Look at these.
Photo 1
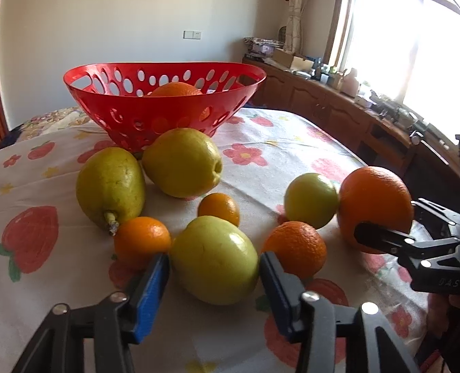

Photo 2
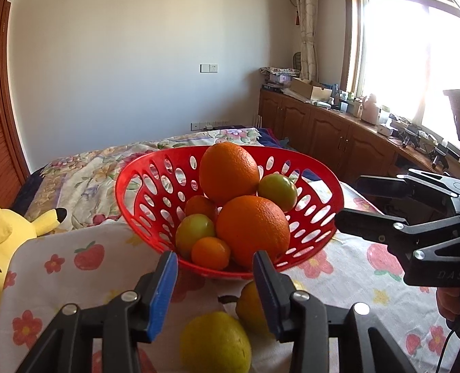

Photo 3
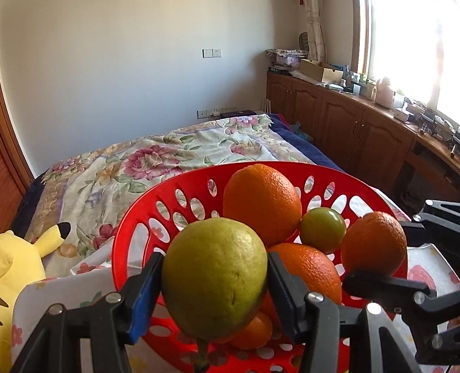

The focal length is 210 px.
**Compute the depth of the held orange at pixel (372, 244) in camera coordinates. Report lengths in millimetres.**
90

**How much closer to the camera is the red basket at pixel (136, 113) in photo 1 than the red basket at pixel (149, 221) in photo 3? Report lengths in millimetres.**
30

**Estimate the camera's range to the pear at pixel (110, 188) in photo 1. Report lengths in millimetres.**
119

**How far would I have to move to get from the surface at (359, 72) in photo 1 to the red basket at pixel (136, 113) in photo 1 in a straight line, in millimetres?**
1741

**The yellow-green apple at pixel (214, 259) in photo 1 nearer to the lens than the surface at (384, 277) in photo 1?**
Yes.

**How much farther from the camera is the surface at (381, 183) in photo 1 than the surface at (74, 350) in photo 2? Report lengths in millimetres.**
103

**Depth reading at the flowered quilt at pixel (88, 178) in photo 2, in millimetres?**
843

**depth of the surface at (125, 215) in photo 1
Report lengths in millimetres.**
127

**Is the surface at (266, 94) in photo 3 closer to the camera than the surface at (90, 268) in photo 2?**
No.

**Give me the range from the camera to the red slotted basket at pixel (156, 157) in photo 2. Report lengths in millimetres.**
266

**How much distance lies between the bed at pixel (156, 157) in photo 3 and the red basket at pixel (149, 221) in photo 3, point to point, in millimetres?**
830

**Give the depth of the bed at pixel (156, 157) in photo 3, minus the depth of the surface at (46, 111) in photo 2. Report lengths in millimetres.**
-304

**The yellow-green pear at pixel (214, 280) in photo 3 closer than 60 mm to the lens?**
No.

